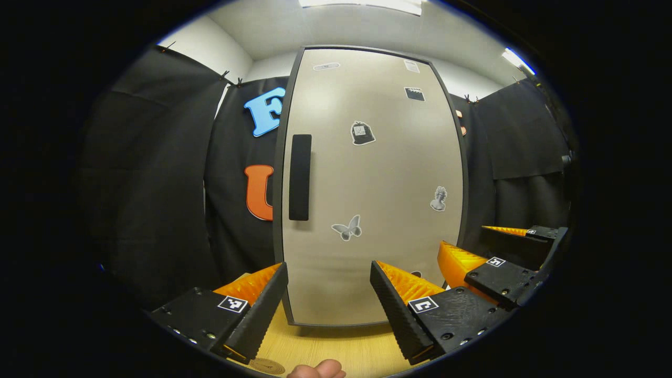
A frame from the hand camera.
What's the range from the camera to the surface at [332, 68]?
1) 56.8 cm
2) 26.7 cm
2

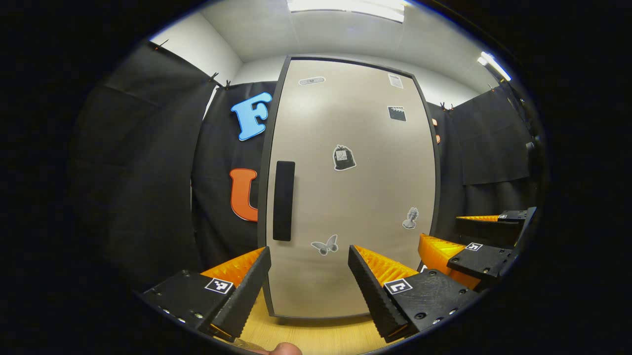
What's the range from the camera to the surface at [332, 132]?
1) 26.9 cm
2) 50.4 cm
1

